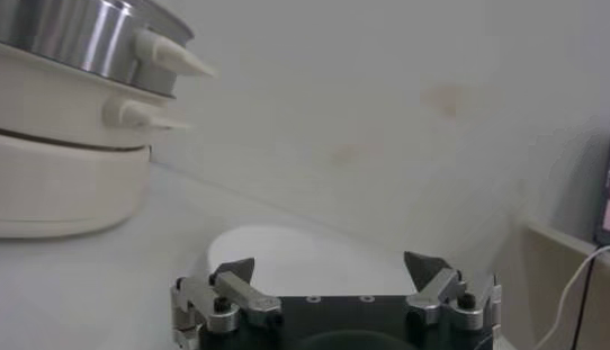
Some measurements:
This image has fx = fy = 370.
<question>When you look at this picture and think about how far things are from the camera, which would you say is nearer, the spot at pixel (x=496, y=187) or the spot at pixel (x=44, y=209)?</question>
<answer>spot at pixel (x=44, y=209)</answer>
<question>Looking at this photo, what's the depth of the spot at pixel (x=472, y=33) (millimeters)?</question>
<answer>695</answer>
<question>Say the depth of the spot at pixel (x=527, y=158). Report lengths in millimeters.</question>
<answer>733</answer>
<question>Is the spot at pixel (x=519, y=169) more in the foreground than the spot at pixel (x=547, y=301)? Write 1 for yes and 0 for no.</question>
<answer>0</answer>
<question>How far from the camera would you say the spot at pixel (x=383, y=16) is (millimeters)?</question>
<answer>689</answer>
